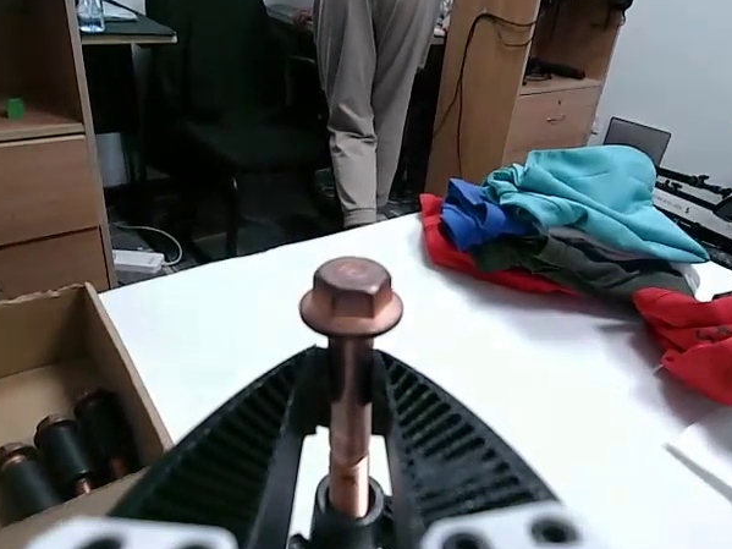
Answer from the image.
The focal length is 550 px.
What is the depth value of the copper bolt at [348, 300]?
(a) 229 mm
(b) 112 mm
b
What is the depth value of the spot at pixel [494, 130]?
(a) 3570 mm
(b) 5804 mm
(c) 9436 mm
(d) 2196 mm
d
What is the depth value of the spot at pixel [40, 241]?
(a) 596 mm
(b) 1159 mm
b
